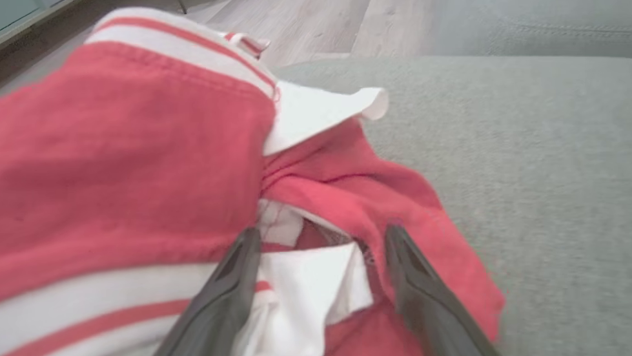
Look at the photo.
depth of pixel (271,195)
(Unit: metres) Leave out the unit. 0.106
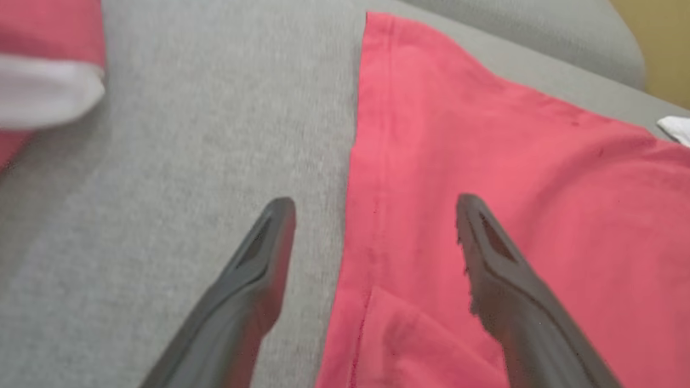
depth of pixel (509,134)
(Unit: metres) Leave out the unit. 0.227
